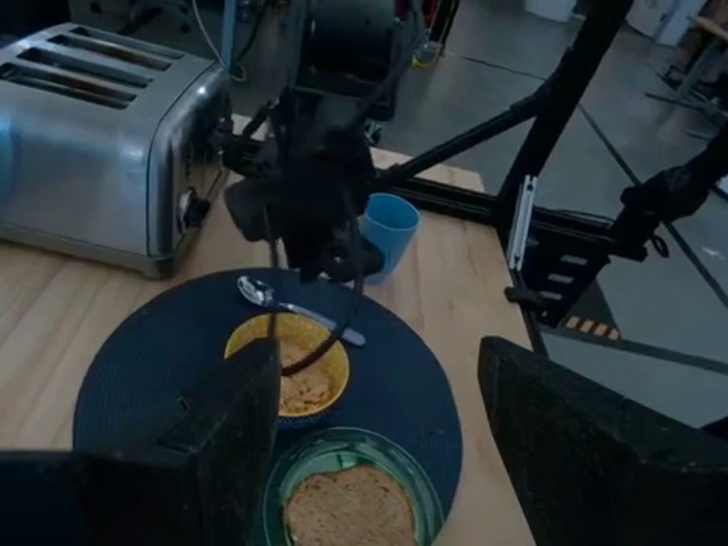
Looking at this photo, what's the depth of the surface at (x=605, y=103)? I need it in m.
4.927
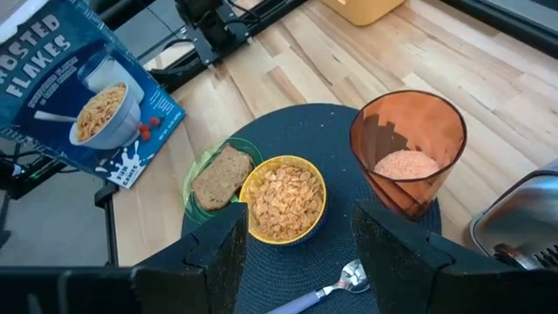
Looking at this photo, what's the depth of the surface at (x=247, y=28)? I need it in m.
0.631
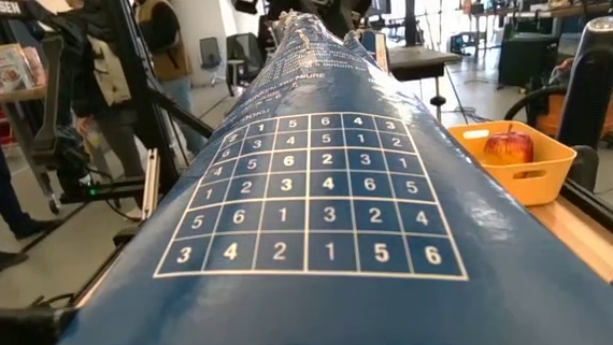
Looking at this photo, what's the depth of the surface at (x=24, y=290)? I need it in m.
1.861
